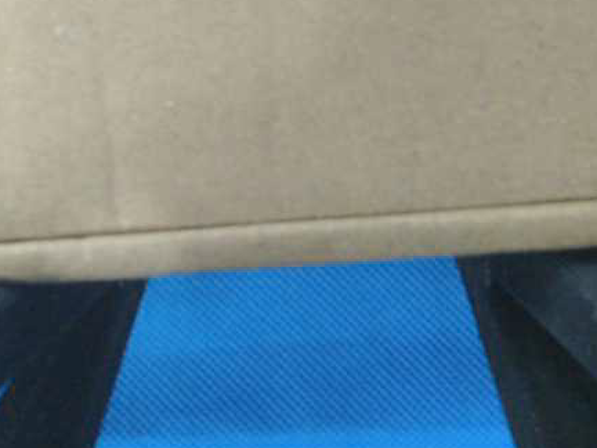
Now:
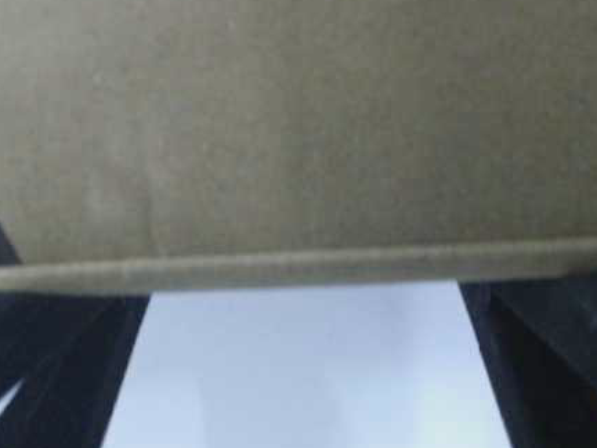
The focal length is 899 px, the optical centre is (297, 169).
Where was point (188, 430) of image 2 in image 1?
out of view
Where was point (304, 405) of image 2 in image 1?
out of view
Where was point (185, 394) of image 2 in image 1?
out of view
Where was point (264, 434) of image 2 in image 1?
out of view
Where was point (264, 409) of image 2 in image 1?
out of view
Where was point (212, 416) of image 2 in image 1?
out of view
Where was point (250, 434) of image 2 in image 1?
out of view
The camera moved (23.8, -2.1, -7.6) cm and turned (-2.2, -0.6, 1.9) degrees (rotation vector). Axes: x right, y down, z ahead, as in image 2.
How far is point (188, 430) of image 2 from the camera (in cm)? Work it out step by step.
Match in image 1: out of view, so can't triangulate
Depth: about 28.2 cm
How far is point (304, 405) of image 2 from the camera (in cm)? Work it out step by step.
Match in image 1: out of view, so can't triangulate
Depth: about 28.0 cm
